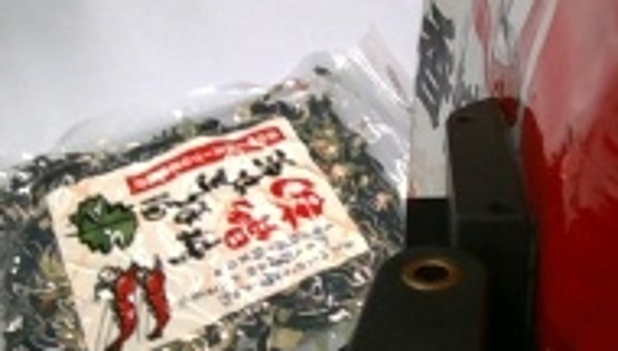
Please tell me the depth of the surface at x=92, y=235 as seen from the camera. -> 13.5 inches.
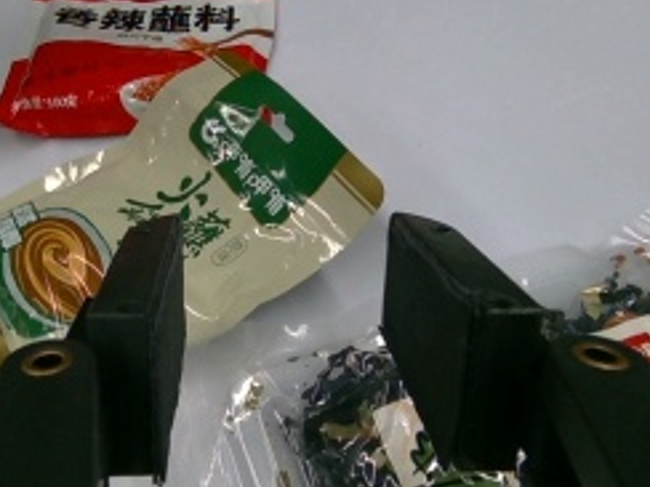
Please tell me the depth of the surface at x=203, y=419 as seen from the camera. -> 8.8 inches.
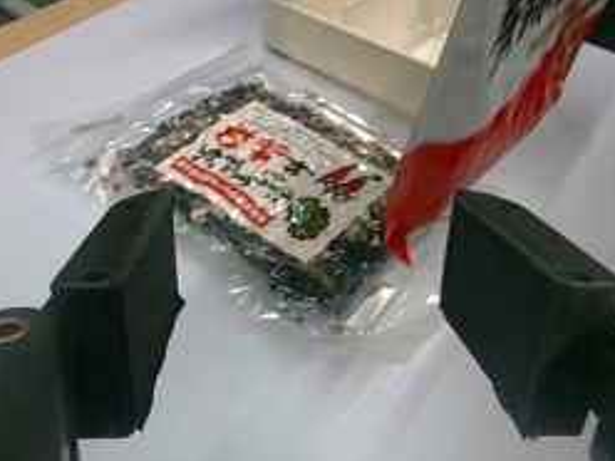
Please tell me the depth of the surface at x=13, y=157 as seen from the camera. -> 13.7 inches.
